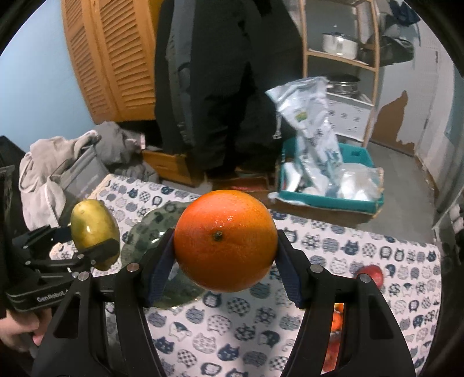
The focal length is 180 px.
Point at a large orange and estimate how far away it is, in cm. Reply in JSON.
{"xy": [226, 233], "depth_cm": 8.9}
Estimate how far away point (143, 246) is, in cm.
39.7
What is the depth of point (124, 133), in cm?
89.6
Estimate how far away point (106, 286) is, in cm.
6.0
